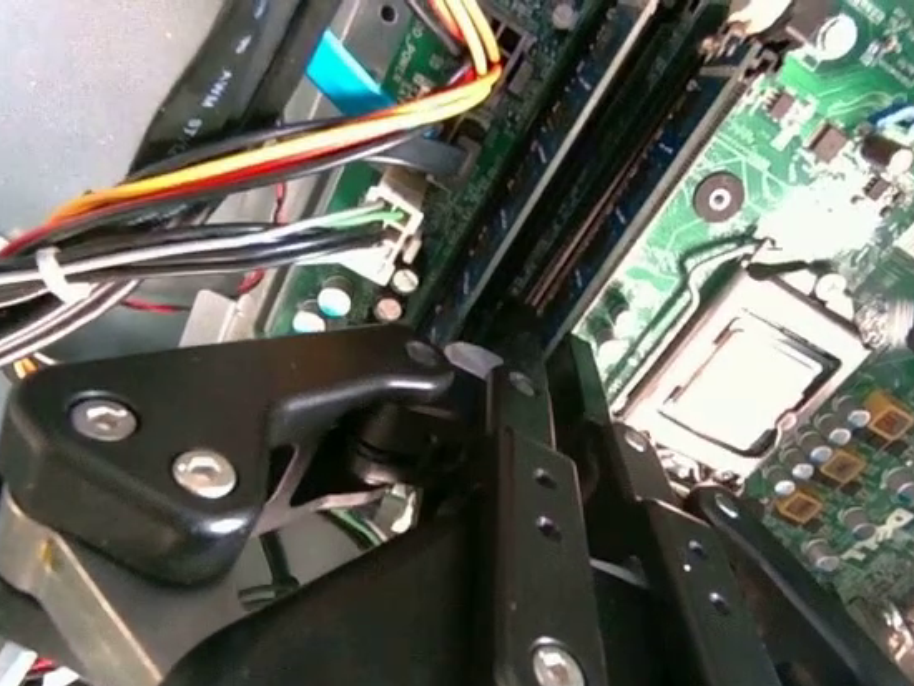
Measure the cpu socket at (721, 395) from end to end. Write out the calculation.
Real span ≈ 5.5 cm
Endpoints: (668, 449), (815, 302)
Apparent span = sqrt((815 - 668)^2 + (449 - 302)^2) = 208 px
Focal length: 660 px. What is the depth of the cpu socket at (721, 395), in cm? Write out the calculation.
Distance from the camera = focal length * real span / apparent span = 660 * 5.5 / 208 = 17.5 cm
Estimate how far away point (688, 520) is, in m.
0.105
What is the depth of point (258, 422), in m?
0.084
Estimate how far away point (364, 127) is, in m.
0.103
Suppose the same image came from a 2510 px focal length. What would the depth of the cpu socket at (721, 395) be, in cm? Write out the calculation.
Distance from the camera = focal length * real span / apparent span = 2510 * 5.5 / 208 = 66.4 cm
